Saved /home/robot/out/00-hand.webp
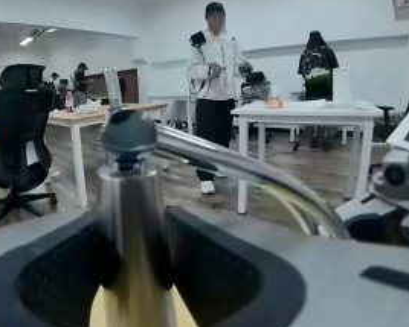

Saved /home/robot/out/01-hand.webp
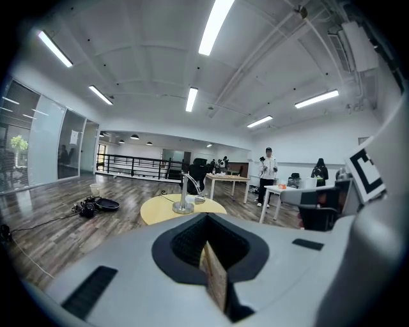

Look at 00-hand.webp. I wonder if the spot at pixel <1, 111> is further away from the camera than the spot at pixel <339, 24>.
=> no
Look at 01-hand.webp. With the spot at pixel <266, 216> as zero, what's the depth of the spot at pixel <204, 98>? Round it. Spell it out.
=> five feet
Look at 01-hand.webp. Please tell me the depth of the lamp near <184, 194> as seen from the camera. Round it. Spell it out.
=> two feet
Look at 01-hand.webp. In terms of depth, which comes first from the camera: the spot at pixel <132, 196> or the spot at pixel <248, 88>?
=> the spot at pixel <132, 196>
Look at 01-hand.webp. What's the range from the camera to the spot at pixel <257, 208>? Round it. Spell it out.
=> eight feet
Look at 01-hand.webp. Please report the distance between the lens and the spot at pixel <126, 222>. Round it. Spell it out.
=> four feet
